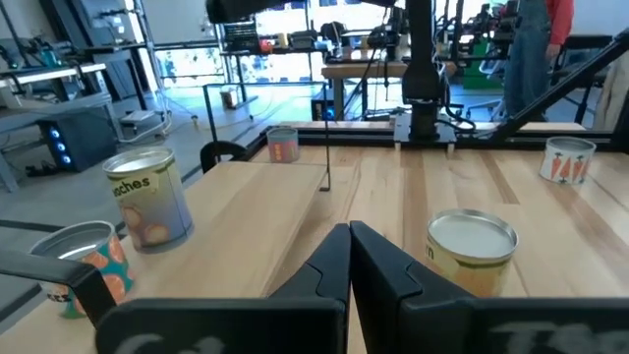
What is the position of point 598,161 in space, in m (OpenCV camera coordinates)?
(0.501, -0.033, 0.563)

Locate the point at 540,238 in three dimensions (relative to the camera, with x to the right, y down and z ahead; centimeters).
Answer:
(27.3, 7.1, 38.6)

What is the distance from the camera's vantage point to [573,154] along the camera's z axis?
18.75 inches

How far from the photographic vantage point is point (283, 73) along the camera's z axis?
380.4 centimetres

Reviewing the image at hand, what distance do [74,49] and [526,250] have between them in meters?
4.09

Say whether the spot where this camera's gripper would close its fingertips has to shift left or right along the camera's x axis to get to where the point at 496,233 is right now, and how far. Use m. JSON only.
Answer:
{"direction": "right", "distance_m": 0.130}

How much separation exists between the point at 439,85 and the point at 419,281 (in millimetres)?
614

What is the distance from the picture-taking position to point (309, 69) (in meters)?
3.71

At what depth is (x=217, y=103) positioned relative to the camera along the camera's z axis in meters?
4.00

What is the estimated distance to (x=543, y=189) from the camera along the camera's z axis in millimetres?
487

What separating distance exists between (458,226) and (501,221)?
36 mm

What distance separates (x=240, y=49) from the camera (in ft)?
11.87

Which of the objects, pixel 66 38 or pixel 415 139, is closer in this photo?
pixel 415 139

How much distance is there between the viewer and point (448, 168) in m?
0.57

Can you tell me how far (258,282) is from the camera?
291 millimetres

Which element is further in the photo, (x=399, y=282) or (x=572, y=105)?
(x=572, y=105)

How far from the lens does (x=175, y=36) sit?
3.83 metres

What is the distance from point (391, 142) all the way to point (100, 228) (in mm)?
544

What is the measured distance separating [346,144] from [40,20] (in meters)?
4.34

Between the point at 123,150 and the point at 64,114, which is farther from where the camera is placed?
the point at 123,150

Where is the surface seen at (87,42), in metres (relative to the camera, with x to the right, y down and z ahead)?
(-2.474, -1.479, 3.390)

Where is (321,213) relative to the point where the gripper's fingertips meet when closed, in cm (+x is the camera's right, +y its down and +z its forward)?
(-0.4, 3.0, 35.7)

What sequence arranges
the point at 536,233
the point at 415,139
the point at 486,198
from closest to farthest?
the point at 536,233
the point at 486,198
the point at 415,139

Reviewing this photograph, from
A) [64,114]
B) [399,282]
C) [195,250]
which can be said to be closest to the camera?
[399,282]

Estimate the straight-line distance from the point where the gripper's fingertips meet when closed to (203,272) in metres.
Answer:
0.24

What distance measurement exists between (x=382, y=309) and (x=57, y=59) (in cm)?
376.8

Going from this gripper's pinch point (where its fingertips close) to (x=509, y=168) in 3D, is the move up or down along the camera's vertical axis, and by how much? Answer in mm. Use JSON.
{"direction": "up", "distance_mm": 39}
